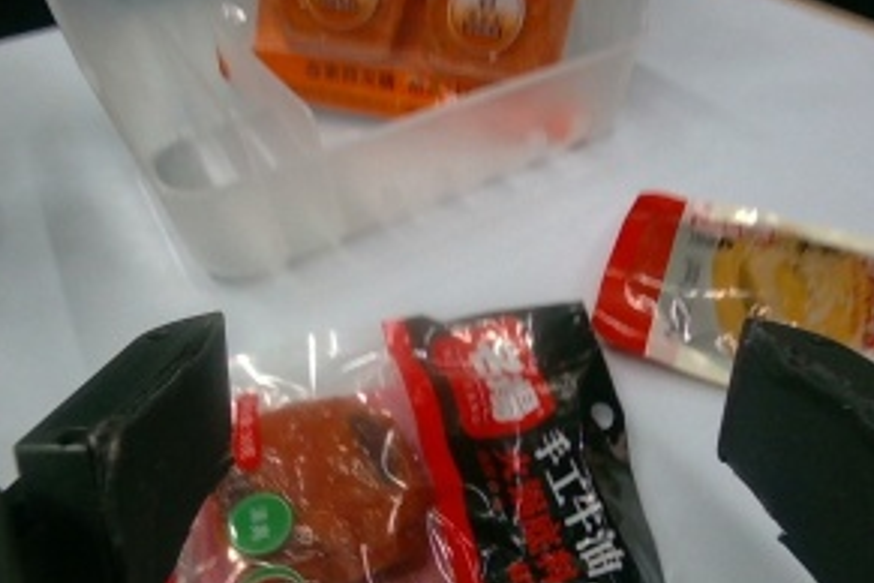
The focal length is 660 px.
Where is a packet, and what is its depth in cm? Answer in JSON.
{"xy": [385, 37], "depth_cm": 31.1}
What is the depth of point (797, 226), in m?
0.26
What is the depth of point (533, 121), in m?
0.28
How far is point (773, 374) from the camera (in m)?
0.08
